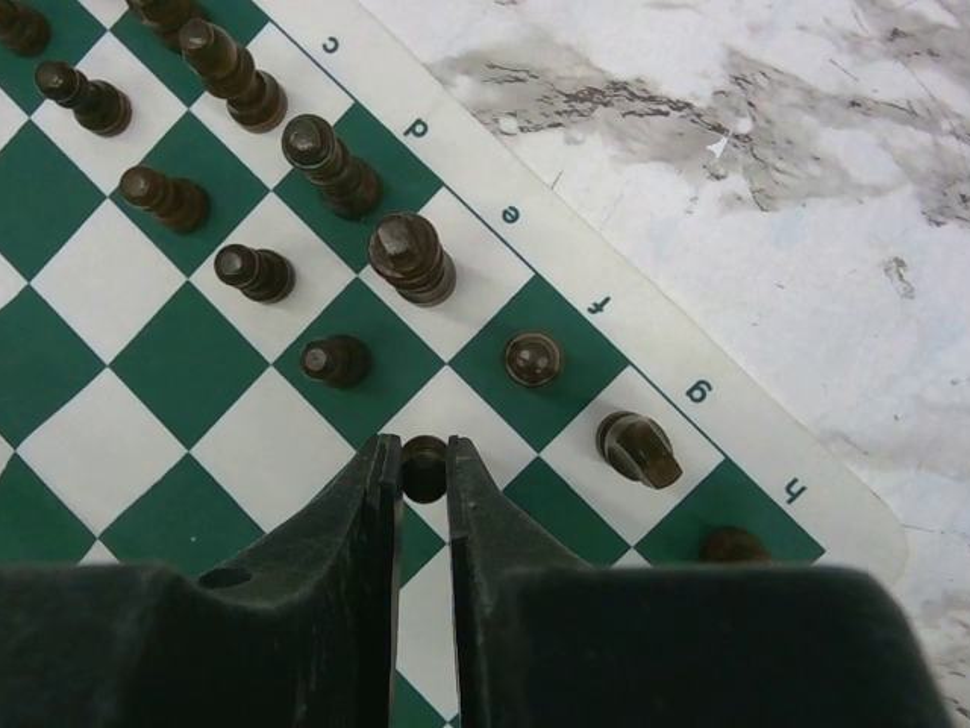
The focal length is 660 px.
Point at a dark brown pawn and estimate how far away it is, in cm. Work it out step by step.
Location: (164, 196)
Edge pixels: (123, 176), (205, 216)
Size in the image = sqrt((205 - 123)**2 + (216 - 176)**2) = 91 px
True size ~ 2.6 cm
Depth = focal length * true size / size in the image = 660 * 2.6 / 91 = 18.9 cm
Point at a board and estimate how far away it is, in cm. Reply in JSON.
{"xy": [67, 410], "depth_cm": 20.2}
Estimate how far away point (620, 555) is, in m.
0.19
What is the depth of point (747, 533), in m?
0.18
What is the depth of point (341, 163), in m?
0.16
